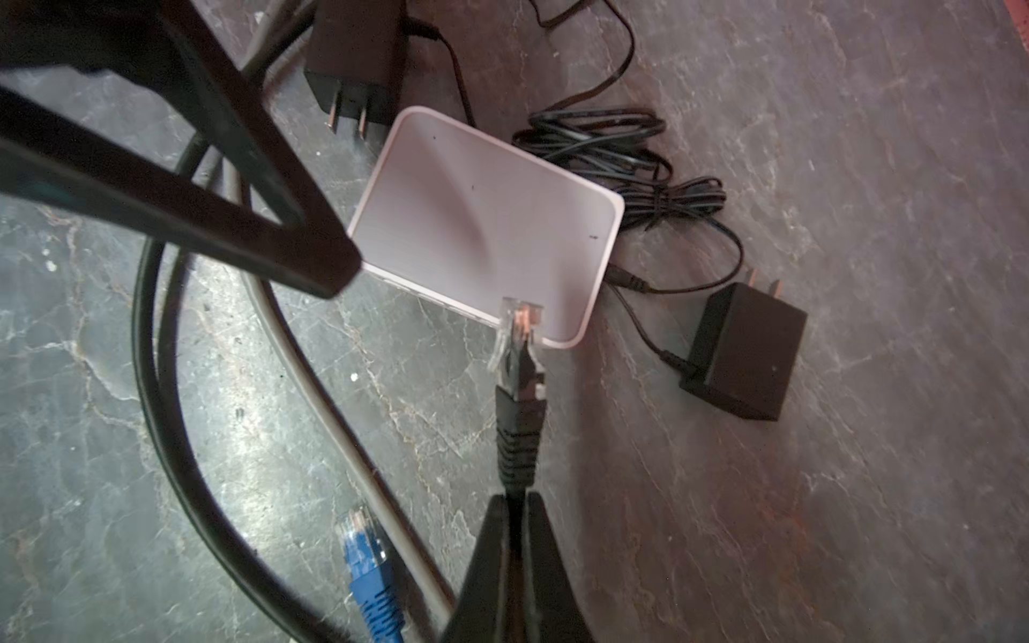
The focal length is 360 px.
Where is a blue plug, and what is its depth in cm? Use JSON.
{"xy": [370, 566], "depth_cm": 13.6}
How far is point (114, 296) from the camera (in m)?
0.148
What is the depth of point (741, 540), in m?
0.171
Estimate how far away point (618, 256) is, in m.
0.184
